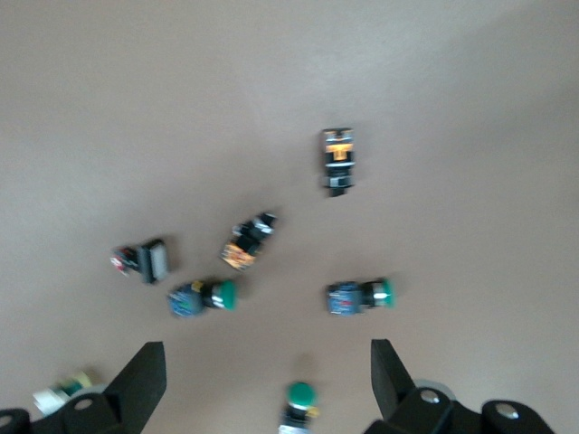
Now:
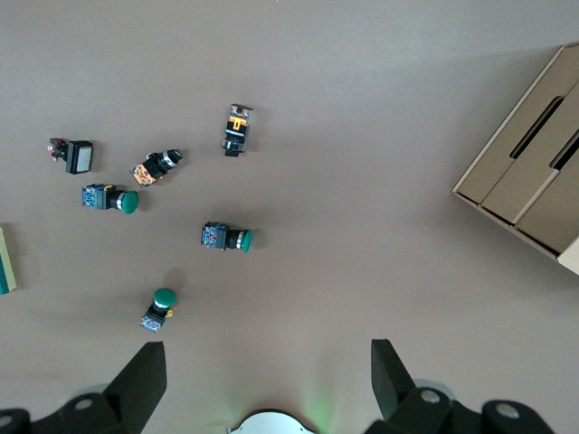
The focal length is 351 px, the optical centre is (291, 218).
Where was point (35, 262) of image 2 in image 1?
hidden
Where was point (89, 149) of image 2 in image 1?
[161, 248]
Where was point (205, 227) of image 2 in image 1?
[330, 293]
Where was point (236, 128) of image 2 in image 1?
[340, 158]
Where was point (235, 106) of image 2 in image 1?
[330, 131]
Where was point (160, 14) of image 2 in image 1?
[201, 56]
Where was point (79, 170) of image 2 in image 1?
[157, 276]
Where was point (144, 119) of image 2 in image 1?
[216, 189]
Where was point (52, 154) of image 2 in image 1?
[121, 268]
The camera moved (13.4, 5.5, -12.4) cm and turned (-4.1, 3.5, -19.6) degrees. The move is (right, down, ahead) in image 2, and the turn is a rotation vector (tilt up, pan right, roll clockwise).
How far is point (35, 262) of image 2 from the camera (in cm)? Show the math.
In image 1: hidden, so can't triangulate
Estimated depth ~ 63.1 cm
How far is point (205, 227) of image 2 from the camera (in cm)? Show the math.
In image 1: (330, 293)
Lens distortion: small
With the camera's turn undone = (330, 293) rotated by (4.1, -3.5, 19.6) degrees = (286, 272)
Disparity in x = 286 - 205 = 81 px
Pixels from centre = 286 - 291 = -5 px
Depth = (focal length * move right - pixels from centre * move ahead) / disparity = (351 * 13.4 - (-5) * (-12.4)) / 81 = (4703.4 - 62) / 81 = 4641.4 / 81 = 57.3 cm
